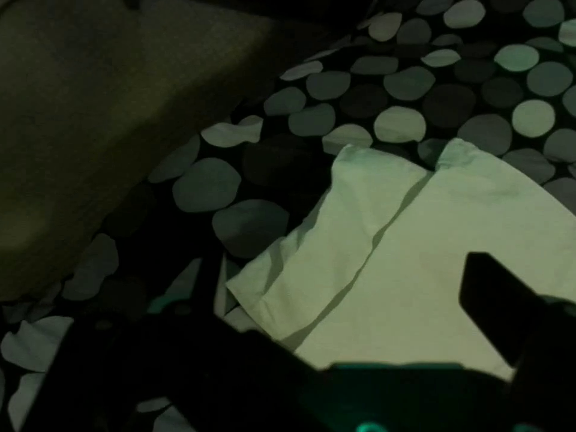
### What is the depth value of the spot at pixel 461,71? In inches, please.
The depth of the spot at pixel 461,71 is 19.7 in.

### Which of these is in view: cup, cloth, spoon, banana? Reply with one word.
Cloth

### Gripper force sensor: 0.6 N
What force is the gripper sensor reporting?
The gripper force sensor reads 0.6 N.

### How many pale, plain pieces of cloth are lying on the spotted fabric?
Just one

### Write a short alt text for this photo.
A pale folded cloth lies on black fabric with grey and white spots in a dim room, with dark gripper parts in the foreground.

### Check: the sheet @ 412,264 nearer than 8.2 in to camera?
no

